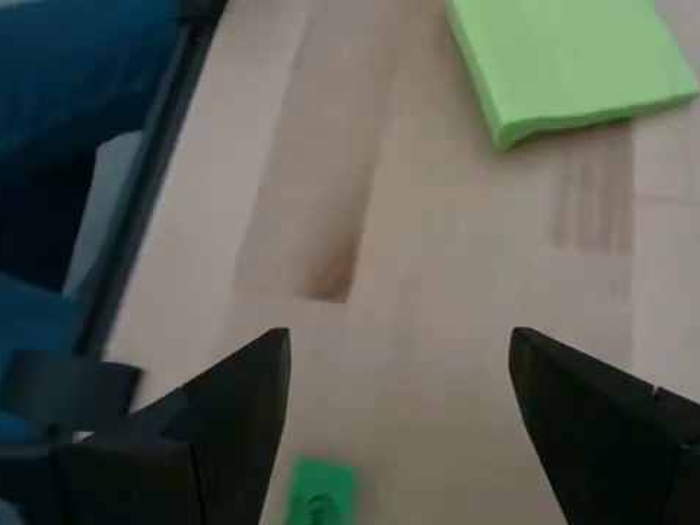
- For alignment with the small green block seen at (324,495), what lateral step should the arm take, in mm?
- About 19 mm to the left, I think.
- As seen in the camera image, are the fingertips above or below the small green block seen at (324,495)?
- The fingertips appear above the small green block seen at (324,495) in the camera image.
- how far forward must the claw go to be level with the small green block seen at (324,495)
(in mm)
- Approx. 17 mm.
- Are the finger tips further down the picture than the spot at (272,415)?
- No.
